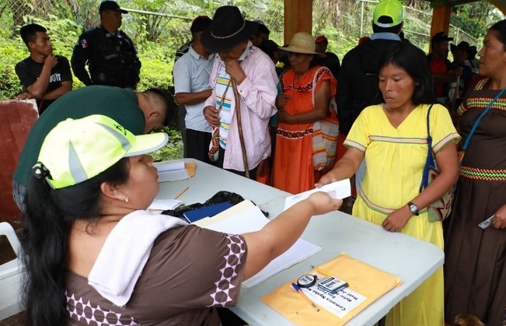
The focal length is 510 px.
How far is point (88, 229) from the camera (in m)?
1.085
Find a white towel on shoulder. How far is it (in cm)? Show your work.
Pixel: (128, 254)
Edge pixels: (100, 294), (154, 213)
Size in pixels = sqrt((154 - 100)^2 + (294 - 213)^2) = 97 px
Physical size: about 19.8 cm
Depth = focal length * physical size / size in pixels = 510 * 19.8 / 97 = 104.1 cm
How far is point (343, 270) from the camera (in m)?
1.309
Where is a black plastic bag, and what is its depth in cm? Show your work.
Pixel: (208, 203)
Edge pixels: (161, 212), (268, 212)
Size in pixels = 268 - 161 = 107 px
Physical size: about 35.7 cm
Depth = focal length * physical size / size in pixels = 510 * 35.7 / 107 = 170.2 cm
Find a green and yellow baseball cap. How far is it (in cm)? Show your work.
Pixel: (91, 148)
Edge pixels: (38, 160), (166, 133)
Size in pixels = sqrt((166 - 38)^2 + (160 - 133)^2) = 131 px
Physical size: about 27.3 cm
Depth = focal length * physical size / size in pixels = 510 * 27.3 / 131 = 106.3 cm
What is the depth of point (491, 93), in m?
1.830
